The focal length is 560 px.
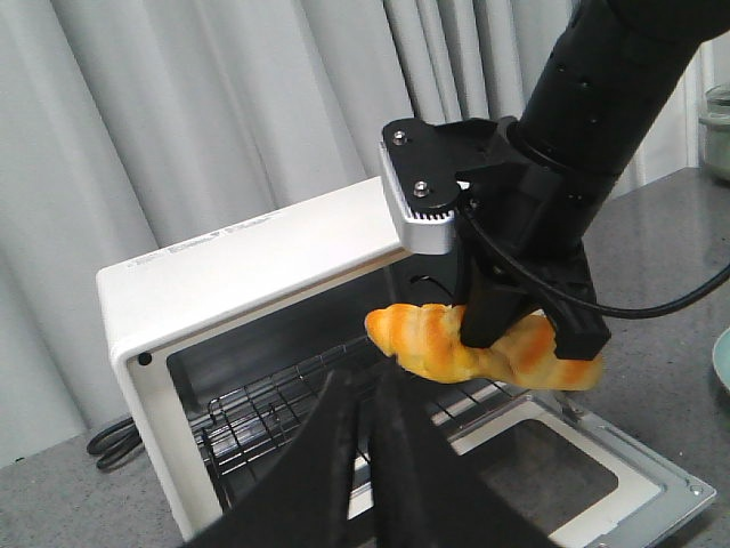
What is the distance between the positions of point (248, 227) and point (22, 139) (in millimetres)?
266

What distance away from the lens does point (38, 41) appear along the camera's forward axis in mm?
551

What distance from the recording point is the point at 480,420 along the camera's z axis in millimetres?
444

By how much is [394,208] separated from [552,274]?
0.286ft

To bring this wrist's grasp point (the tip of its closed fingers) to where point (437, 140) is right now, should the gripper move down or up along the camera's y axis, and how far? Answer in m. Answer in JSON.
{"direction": "up", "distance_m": 0.085}

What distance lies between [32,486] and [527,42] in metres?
0.851

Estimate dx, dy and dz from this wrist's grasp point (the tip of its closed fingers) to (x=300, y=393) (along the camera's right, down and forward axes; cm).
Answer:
(-6.2, 10.3, 42.3)

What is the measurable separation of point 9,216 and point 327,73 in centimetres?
39.9

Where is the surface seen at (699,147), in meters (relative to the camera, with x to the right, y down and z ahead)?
(0.594, -0.183, 1.010)

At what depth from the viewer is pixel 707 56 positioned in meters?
0.986

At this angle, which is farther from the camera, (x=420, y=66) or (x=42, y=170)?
(x=420, y=66)

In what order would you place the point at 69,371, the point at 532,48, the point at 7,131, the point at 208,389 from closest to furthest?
the point at 208,389 < the point at 7,131 < the point at 69,371 < the point at 532,48

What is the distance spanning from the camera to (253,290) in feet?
1.170

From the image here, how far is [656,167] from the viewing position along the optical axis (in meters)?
1.011

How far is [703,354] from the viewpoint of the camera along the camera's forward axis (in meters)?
0.520

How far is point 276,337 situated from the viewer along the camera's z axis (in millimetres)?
525

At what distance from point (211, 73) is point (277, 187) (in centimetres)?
15.7

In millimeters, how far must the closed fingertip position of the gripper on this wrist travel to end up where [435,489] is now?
45

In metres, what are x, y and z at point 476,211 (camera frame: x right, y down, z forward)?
(0.056, -0.020, 0.282)

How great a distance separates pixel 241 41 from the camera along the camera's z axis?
25.98 inches

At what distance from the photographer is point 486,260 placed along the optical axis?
290 mm

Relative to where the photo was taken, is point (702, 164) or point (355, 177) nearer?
point (355, 177)

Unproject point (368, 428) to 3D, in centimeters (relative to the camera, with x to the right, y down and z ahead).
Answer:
(0.1, 3.3, 10.4)

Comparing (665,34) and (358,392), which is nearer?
(358,392)

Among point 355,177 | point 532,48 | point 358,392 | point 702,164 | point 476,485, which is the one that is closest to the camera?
point 476,485

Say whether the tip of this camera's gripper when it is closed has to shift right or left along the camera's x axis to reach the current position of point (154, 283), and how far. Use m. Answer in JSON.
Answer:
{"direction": "left", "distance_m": 0.155}

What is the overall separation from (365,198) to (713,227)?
0.520m
